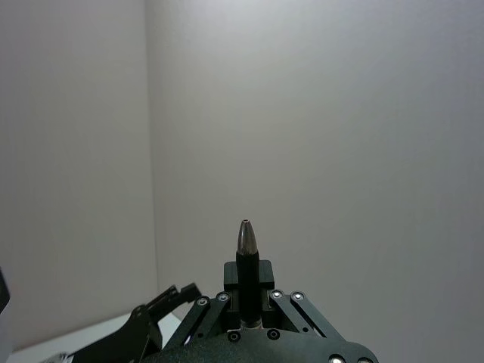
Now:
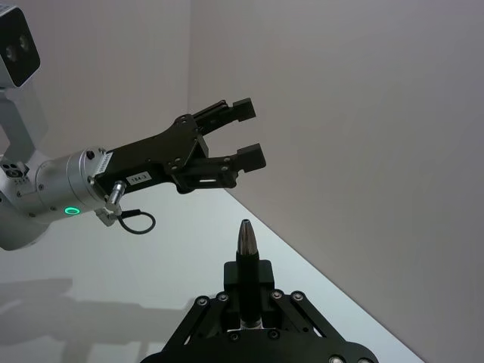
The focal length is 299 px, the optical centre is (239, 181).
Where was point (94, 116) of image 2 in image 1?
[59, 278]
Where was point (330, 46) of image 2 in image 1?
[263, 203]
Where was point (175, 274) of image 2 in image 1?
out of view
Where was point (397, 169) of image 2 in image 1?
[340, 307]
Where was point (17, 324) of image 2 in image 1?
out of view
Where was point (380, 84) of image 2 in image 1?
[307, 234]
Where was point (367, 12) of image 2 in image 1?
[283, 180]
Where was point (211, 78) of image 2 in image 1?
[172, 225]
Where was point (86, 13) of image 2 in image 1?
[55, 188]
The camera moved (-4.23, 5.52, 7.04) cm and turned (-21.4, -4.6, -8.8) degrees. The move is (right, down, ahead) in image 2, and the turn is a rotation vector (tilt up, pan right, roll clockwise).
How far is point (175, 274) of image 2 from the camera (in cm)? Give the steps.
Match in image 1: out of view, so can't triangulate
Depth by eye ≈ 53.0 cm
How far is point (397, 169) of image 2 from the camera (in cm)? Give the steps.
Match in image 1: (340, 307)
Lens distortion: small
Corrected for the turn = (340, 307) rotated by (21.4, 4.6, 8.8) degrees = (346, 205)
Parallax in x = 346 - 397 = -51 px
Pixels from centre = 346 - 239 = 107 px
Depth = (focal length * move right - pixels from centre * move ahead) / parallax = (299 * (-4.23) - 107 * 7.04) / (-51) = (-1264.77 - 753.28) / (-51) = -2018.05 / (-51) = 39.6 cm
